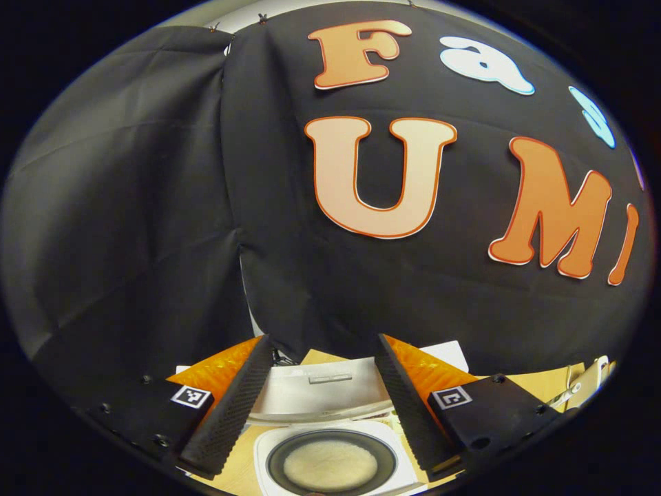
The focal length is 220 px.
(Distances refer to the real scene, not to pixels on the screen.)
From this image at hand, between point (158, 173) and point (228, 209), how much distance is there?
0.250 m

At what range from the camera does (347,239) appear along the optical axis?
0.485 metres

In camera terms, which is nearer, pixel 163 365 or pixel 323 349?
pixel 163 365

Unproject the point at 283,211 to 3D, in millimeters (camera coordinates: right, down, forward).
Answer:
(-121, -105, 547)

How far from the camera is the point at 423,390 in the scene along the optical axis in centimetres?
7.5

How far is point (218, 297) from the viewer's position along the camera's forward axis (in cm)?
58.9

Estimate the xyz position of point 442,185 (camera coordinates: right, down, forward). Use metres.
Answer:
(0.208, -0.131, 0.355)

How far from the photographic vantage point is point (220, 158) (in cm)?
52.5

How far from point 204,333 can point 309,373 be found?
0.575m

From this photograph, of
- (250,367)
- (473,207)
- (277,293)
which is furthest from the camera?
(277,293)

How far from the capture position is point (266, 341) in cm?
13.6

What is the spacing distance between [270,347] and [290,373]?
0.087ft

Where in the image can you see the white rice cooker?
[409,472]

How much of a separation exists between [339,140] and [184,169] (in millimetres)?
384

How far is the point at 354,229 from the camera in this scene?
18.24 inches

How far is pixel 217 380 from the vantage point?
3.12 inches

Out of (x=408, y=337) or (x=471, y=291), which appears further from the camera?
(x=408, y=337)

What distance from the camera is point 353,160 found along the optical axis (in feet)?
1.339
